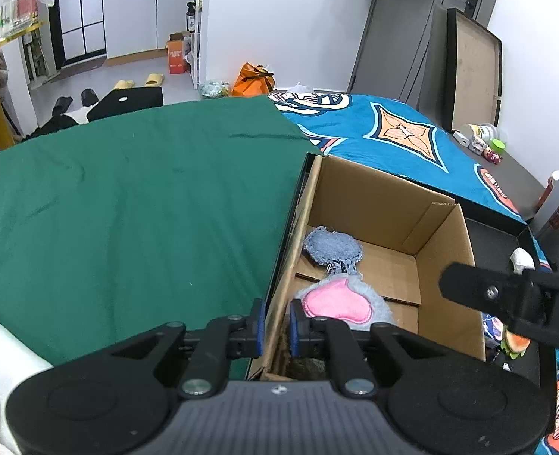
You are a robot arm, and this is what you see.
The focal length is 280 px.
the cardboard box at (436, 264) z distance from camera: 9.1 inches
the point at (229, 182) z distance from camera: 13.5 inches
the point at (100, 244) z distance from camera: 10.2 inches
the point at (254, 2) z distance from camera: 38.3 inches
